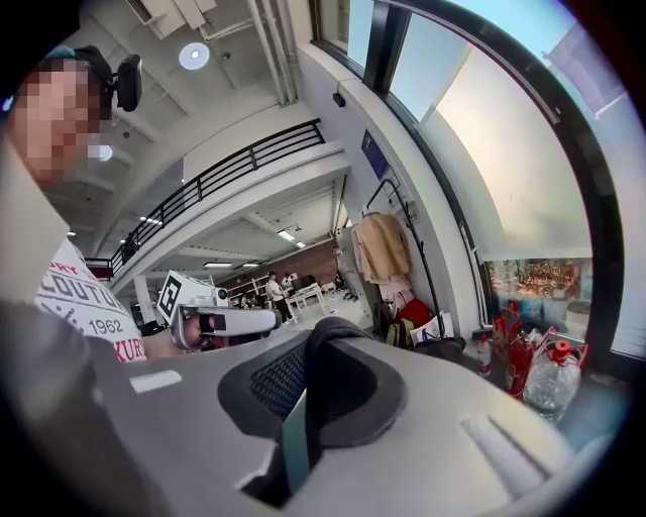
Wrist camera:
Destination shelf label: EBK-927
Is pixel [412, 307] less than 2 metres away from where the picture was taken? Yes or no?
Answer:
Yes.
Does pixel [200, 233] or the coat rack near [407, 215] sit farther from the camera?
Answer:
Pixel [200, 233].
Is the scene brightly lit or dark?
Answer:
The scene is brightly lit.
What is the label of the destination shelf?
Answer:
EBK-927
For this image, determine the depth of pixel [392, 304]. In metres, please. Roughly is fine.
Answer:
About 1.6 metres.
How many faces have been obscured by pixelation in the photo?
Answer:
One face has been obscured by pixelation.
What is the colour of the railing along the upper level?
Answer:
The railing along the upper level is black.
